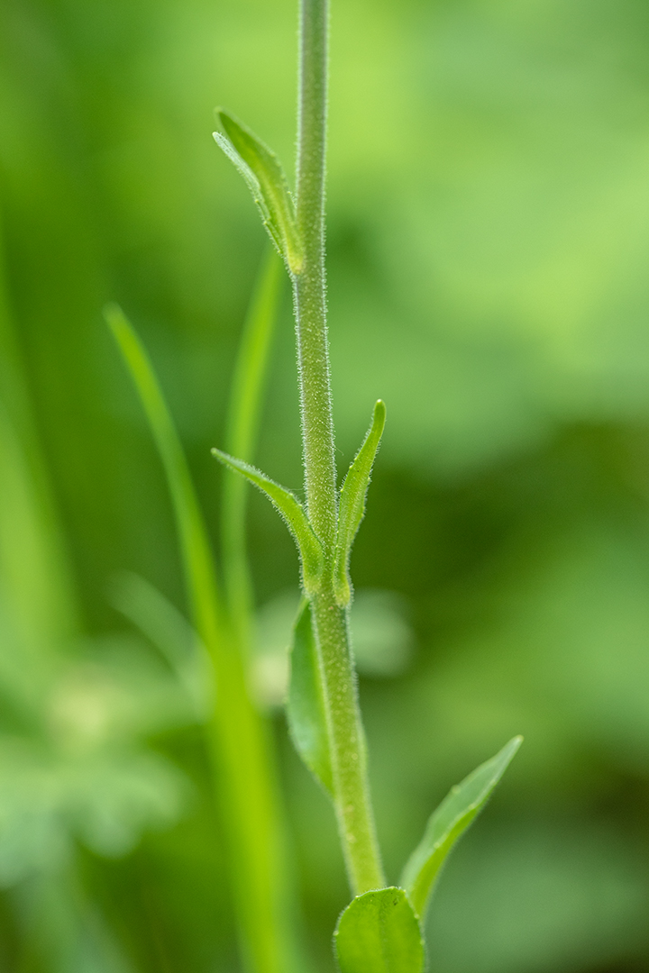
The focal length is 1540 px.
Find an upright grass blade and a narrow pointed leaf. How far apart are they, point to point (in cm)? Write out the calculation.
Upright grass blade: pixel (247, 436), depth: about 17.8 cm
Narrow pointed leaf: pixel (178, 486), depth: about 17.4 cm
Difference in the image plane: about 1.0 cm
Depth difference = 17.8 - 17.4 = 0.4 cm
Straight-line distance = sqrt(difference in the image plane^2 + depth difference^2) = sqrt(1.0^2 + 0.4^2) = 1.1 cm
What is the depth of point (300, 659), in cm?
12.8
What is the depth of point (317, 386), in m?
0.113
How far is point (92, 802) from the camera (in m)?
0.208
